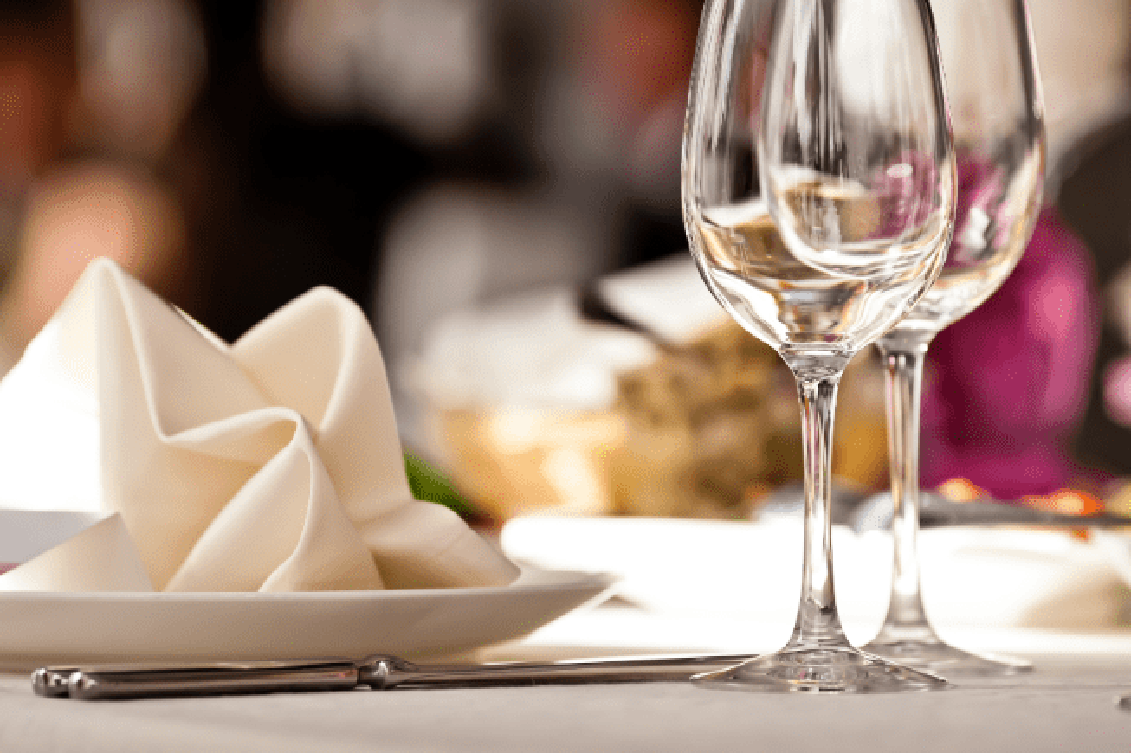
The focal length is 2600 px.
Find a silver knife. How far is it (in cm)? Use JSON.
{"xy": [350, 675], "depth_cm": 66.6}
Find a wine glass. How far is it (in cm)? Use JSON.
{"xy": [981, 206], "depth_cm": 81.0}
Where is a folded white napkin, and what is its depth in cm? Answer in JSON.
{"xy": [220, 447], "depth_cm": 77.0}
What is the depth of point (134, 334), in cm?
78.7
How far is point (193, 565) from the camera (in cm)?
75.4
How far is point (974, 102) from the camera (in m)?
0.82
